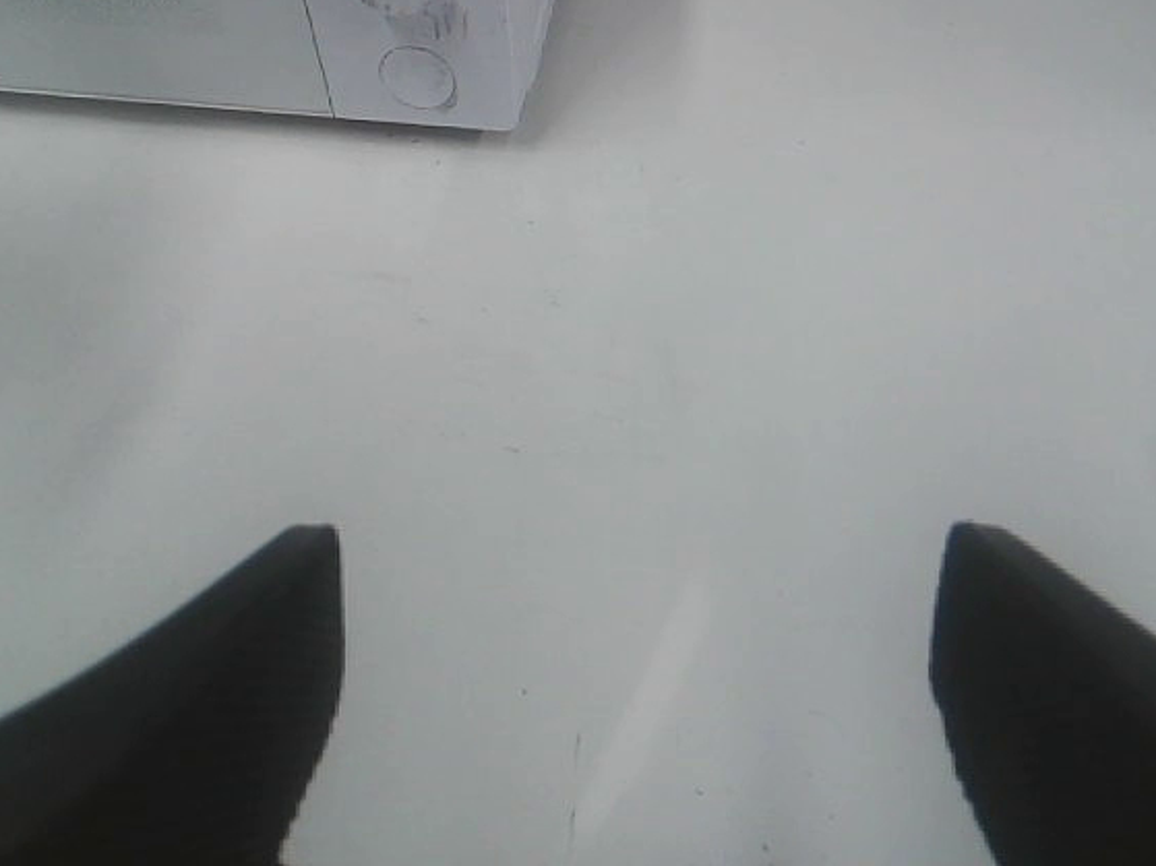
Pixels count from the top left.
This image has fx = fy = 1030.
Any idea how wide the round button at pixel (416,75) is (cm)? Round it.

Roughly 4 cm.

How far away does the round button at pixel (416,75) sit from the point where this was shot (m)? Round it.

Looks like 0.50 m.

